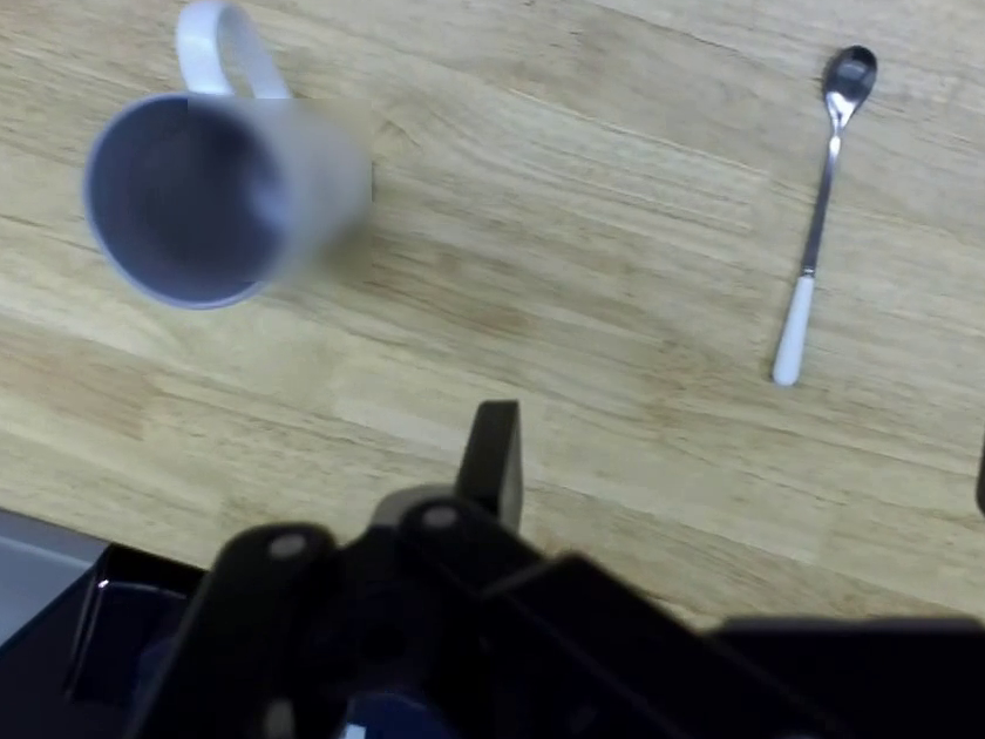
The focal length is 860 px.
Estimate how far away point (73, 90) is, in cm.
45.1
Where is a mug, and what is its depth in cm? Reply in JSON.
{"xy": [229, 178], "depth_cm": 39.0}
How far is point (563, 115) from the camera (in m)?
0.441
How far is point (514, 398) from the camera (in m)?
0.482
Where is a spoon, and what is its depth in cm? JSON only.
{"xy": [849, 79], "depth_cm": 41.5}
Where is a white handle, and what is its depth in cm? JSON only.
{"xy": [792, 343], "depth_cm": 45.9}
